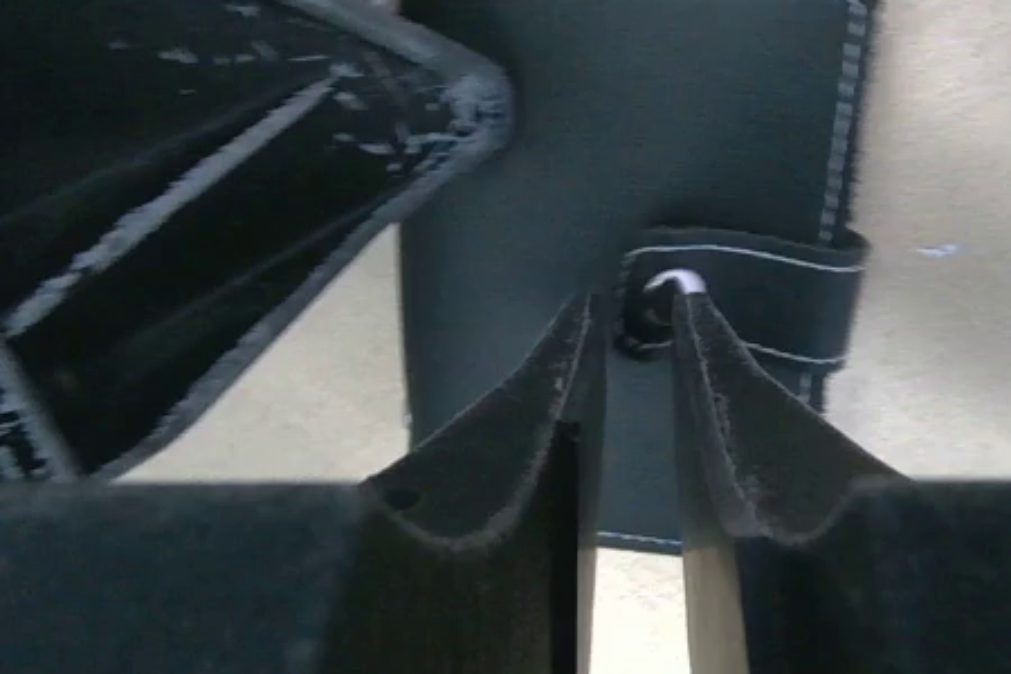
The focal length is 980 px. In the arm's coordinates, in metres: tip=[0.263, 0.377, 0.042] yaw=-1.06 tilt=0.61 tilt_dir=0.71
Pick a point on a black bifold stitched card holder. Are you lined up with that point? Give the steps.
Black bifold stitched card holder: pixel (686, 61)
Going straight down, the gripper lands at: (647, 283)
Offset right in the picture: about 0.006 m
Offset up in the picture: about 0.036 m
Picture right, in the arm's axes = (cos(yaw), sin(yaw)) = (cos(-1.06), sin(-1.06)) = (0.489, -0.872)
Picture up, in the arm's axes = (-sin(yaw), cos(yaw)) = (0.872, 0.489)
Move = offset right * picture right + offset up * picture up = 0.006 * (0.489, -0.872) + 0.036 * (0.872, 0.489) = (0.034, 0.012) m
Target = tip + move = (0.263, 0.377) + (0.034, 0.012) = (0.297, 0.389) m
Length of the move = sqrt(0.034^2 + 0.012^2) = 0.036 m
Lined up (within 0.02 m)? 0.036 >= 0.02, so no
